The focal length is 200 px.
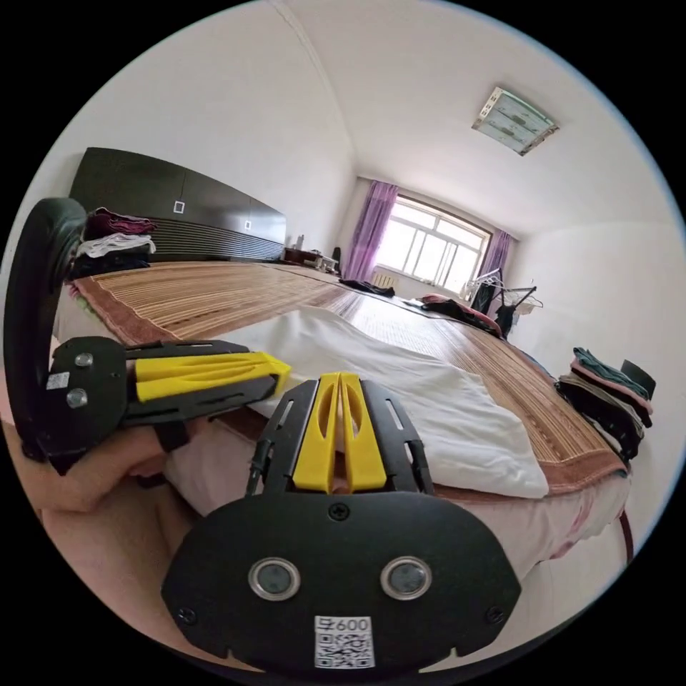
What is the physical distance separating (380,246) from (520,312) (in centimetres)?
323.9

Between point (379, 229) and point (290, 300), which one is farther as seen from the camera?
point (379, 229)

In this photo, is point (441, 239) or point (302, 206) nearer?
point (302, 206)

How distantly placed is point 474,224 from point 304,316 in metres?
5.264

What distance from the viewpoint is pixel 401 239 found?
14.010 ft

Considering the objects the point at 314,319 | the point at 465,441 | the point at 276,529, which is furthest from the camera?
the point at 314,319

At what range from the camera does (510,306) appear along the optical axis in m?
2.534

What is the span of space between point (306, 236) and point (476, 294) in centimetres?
324.2

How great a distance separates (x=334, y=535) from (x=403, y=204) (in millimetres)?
5463

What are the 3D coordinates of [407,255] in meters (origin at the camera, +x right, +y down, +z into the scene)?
(1.522, -2.355, 4.384)

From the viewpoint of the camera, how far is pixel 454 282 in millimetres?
4351

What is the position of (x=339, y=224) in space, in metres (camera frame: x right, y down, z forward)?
(-0.106, -3.015, 4.146)

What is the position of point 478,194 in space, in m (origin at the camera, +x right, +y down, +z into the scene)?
(2.532, -3.007, 2.569)

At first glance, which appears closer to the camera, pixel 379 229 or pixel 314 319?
pixel 314 319

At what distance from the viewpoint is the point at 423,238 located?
4145 mm

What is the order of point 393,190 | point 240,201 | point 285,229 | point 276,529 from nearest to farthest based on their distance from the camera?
point 276,529 → point 240,201 → point 285,229 → point 393,190

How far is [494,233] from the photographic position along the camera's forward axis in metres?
3.426

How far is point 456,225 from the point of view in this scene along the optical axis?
150.57 inches

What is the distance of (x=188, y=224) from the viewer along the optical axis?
3.415 ft

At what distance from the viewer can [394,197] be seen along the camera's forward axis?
12.270 feet

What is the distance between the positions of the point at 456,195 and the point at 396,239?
1769 mm

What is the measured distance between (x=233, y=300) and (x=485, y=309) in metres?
3.726

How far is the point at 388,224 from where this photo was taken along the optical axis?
13.479ft
